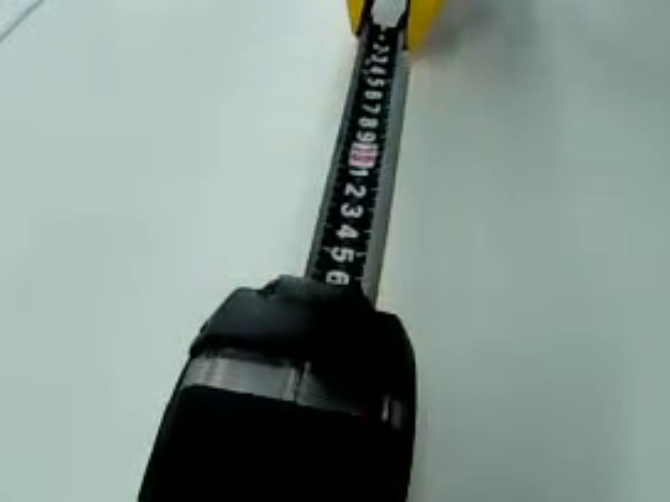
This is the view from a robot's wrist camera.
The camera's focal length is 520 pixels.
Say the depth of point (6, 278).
0.184 meters.
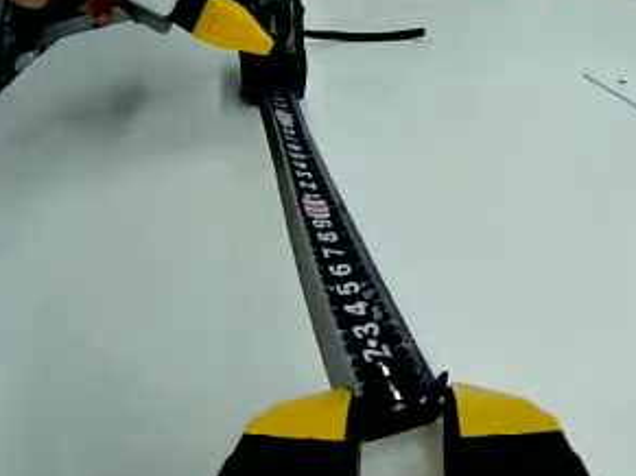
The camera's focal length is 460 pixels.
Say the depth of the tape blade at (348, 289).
0.157 meters.
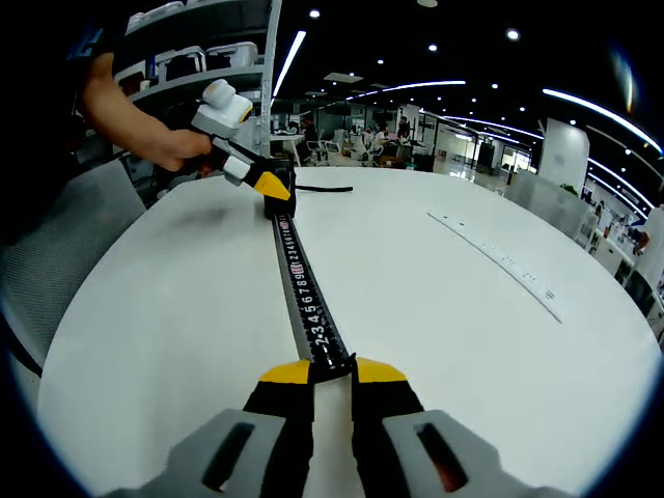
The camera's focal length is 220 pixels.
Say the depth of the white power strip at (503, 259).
0.259 meters.
